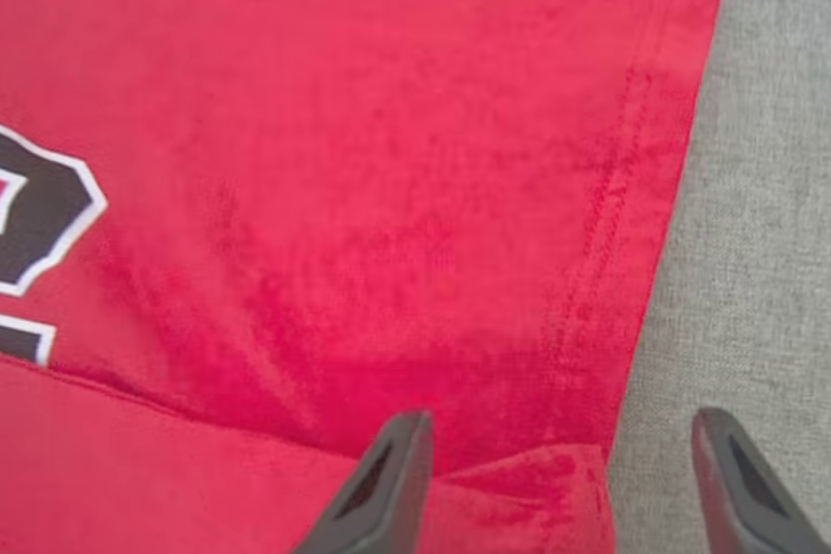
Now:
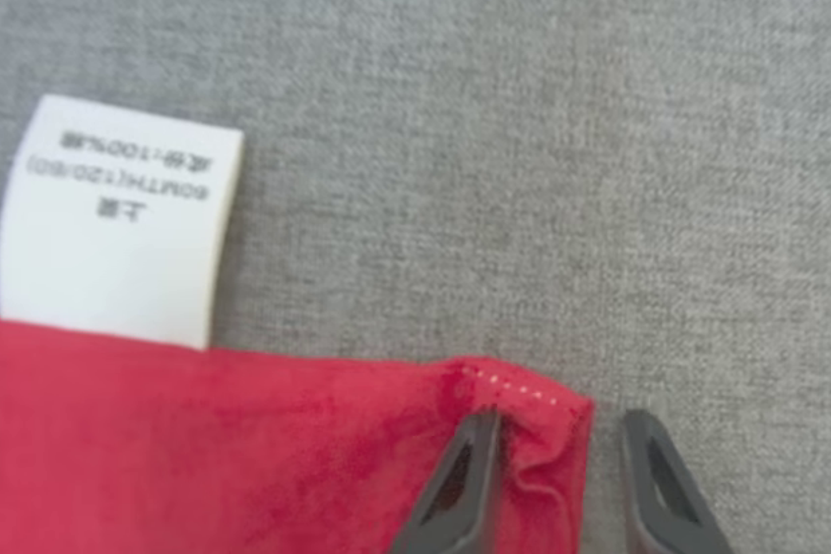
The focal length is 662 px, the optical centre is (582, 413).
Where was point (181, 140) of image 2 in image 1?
out of view
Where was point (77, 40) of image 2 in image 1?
out of view
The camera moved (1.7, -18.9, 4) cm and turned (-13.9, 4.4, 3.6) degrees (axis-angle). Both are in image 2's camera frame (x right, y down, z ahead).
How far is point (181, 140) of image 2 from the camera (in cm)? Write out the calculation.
In image 1: out of view, so can't triangulate
Estimated depth ~ 9.1 cm
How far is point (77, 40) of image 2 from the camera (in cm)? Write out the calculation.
In image 1: out of view, so can't triangulate
Estimated depth ~ 9.3 cm
